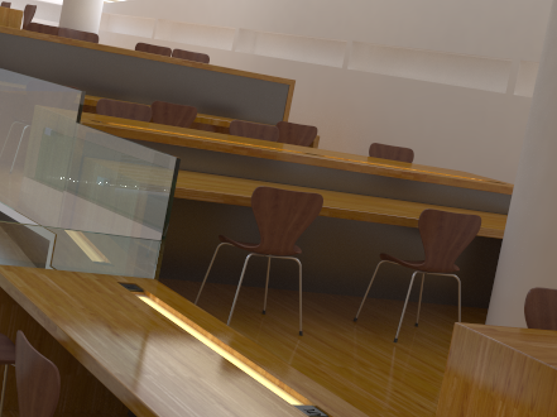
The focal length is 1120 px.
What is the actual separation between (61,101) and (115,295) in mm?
1820

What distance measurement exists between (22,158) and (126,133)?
769mm

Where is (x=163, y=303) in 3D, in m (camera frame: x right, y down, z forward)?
(-0.46, 0.38, 4.52)

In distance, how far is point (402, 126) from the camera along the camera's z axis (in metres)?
9.61

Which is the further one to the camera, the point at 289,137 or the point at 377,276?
the point at 289,137

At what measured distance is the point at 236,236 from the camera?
6346 mm

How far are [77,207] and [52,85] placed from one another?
0.82m

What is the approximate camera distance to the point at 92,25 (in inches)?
456

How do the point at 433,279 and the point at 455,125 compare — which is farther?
the point at 455,125

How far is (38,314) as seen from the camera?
157 inches

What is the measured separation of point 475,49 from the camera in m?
8.92

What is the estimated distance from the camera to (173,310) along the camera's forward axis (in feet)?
14.6

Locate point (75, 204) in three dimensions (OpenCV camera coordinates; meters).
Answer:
(-1.04, -0.02, 5.68)

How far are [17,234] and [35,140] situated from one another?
162 cm

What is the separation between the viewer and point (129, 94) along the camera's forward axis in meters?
8.94

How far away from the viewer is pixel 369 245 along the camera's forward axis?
6.82 metres

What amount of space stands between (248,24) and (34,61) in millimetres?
3969

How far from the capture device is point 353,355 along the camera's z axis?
532 centimetres

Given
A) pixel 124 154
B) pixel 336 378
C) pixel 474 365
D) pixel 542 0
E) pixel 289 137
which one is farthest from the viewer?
pixel 289 137

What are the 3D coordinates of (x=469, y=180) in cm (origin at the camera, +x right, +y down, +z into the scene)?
(118, -18, 721)

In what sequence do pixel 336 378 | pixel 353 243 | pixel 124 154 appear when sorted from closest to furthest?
pixel 336 378 < pixel 124 154 < pixel 353 243

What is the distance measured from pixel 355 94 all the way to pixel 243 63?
85.6 inches

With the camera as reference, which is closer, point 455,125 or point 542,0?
point 542,0
